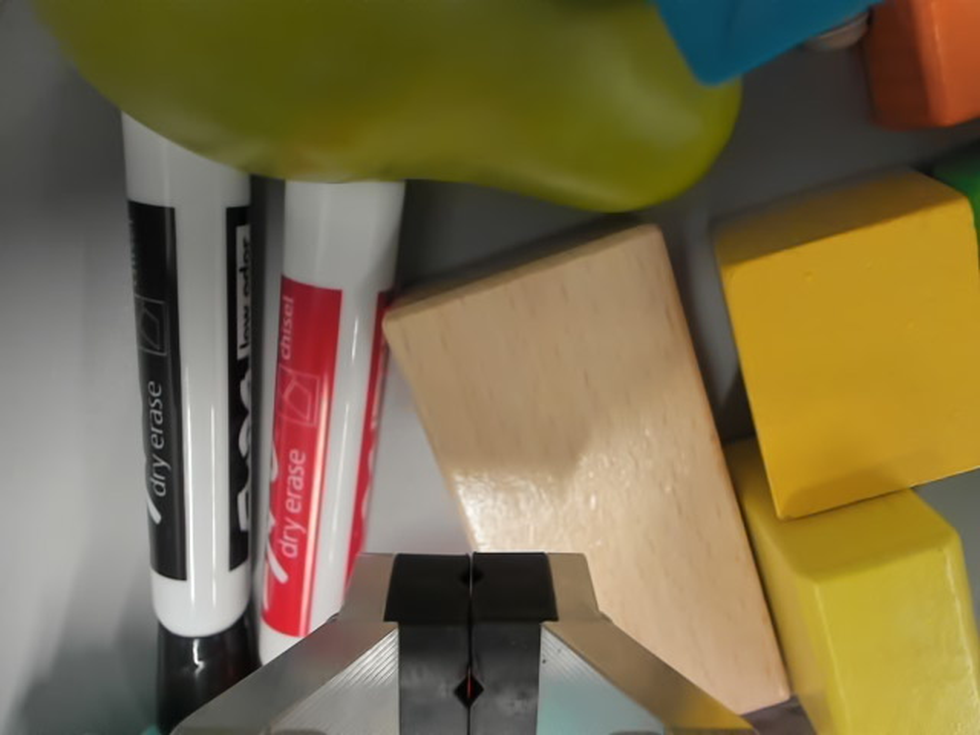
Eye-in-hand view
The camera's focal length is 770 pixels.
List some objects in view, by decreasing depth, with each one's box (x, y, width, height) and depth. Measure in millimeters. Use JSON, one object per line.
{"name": "light wooden block", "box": [384, 227, 405, 485], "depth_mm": 123}
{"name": "orange block", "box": [865, 0, 115, 129], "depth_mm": 108}
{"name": "yellow block", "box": [727, 441, 253, 294], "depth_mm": 106}
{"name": "yellow block", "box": [717, 172, 263, 346], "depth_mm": 105}
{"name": "green plastic pear", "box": [35, 0, 705, 211], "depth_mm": 94}
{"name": "blue block", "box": [655, 0, 222, 84], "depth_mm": 73}

